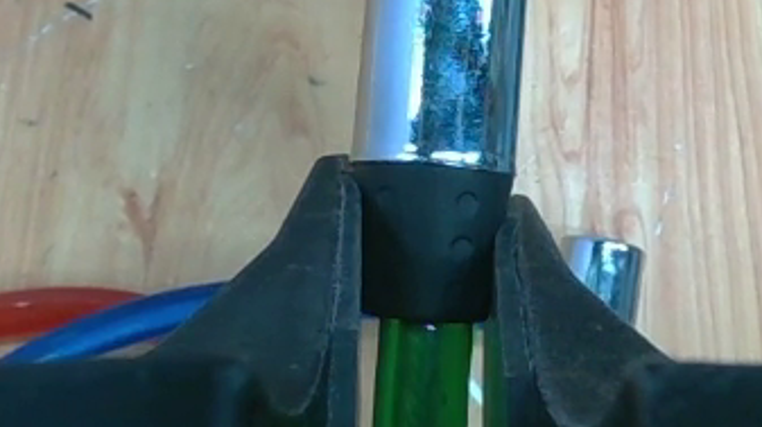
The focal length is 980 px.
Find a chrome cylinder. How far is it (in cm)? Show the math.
Position in the image: (439, 84)
Endpoints: (366, 9), (523, 23)
Apparent size = sqrt((523 - 366)^2 + (23 - 9)^2) = 158 px
True size ≈ 2.1 cm
Distance from the camera = focal length * true size / apparent size = 980 * 2.1 / 158 = 13.0 cm
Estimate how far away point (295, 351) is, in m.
0.084
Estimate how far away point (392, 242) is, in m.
0.118
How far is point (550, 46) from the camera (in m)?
0.315
